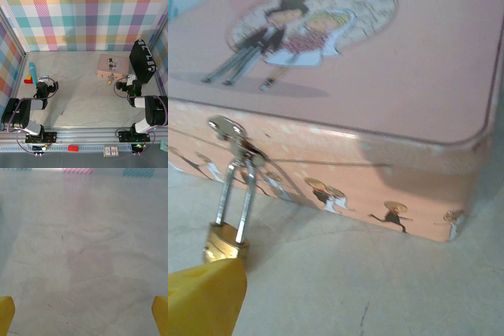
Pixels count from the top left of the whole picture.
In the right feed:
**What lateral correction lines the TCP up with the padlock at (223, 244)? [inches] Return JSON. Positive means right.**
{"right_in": -3.5}

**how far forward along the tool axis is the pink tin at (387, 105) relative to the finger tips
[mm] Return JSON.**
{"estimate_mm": 50}

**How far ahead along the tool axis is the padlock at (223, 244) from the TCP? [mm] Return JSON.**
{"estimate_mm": 53}

